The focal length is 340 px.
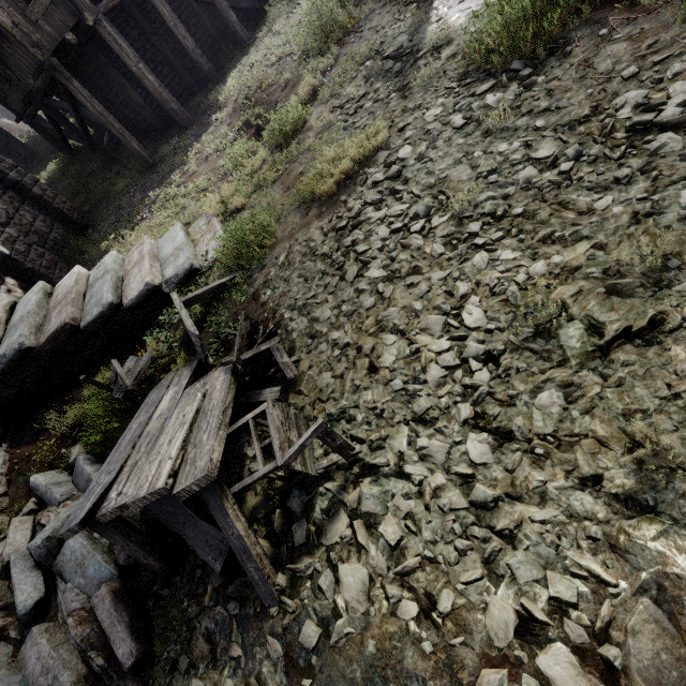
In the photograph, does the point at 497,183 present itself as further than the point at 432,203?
No

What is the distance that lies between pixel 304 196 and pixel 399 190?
1977mm

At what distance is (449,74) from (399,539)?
6.17 metres

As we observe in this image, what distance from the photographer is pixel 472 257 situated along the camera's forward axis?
131 inches

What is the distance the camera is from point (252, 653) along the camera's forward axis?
105 inches

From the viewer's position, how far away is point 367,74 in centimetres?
669

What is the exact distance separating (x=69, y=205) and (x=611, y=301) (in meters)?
17.6

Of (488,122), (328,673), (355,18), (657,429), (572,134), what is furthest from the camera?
(355,18)

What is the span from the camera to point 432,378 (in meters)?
2.92

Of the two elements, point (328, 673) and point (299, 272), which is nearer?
point (328, 673)

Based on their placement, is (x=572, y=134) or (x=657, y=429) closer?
(x=657, y=429)

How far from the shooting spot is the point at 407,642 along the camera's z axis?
219 centimetres

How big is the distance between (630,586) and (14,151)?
31.2 meters

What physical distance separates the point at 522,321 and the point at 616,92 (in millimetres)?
2604

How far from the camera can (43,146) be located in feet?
73.0

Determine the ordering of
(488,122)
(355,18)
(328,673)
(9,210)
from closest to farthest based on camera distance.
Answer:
(328,673) < (488,122) < (355,18) < (9,210)

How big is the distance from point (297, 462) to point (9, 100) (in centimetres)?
2401

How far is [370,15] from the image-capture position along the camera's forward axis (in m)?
8.34

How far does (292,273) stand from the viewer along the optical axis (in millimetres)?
4867

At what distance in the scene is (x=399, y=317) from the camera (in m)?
3.46

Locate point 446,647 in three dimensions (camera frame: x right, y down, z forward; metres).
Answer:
(0.63, 1.84, 2.07)

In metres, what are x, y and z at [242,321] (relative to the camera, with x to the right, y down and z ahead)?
(-1.15, -0.25, 3.93)

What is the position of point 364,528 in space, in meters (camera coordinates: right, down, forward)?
(0.17, 1.44, 2.65)
